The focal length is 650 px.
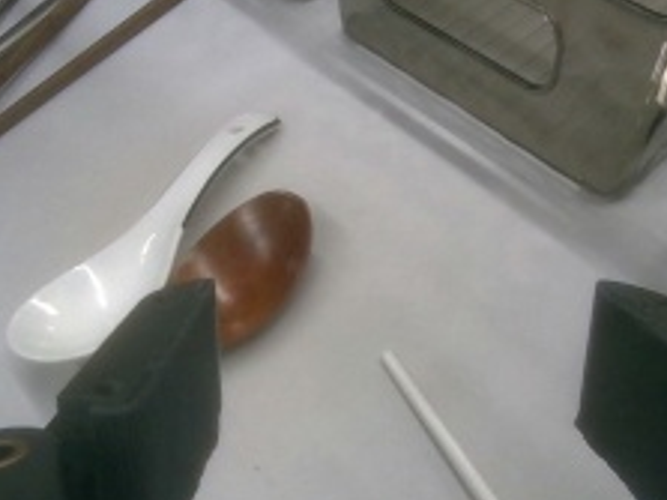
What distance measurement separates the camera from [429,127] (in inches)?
10.39

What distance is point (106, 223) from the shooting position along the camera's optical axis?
254mm

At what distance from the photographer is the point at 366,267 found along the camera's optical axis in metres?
0.229

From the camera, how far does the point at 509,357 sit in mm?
204

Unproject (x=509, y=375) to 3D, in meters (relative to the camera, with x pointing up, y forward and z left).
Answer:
(-0.039, 0.200, -0.055)

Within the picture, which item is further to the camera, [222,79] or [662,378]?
[222,79]

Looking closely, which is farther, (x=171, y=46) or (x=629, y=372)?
(x=171, y=46)

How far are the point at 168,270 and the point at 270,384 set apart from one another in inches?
2.07

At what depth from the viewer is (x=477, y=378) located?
0.659 ft

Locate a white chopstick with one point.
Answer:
(474, 495)

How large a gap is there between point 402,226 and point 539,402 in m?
0.079

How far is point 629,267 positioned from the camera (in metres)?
0.217

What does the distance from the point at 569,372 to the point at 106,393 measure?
16.3 centimetres

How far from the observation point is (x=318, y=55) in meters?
0.297

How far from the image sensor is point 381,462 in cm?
18.9

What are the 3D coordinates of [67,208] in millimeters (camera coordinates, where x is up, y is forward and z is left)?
(16, 261, 106)

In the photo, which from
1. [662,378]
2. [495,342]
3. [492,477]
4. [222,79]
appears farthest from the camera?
[222,79]

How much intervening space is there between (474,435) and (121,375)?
141mm
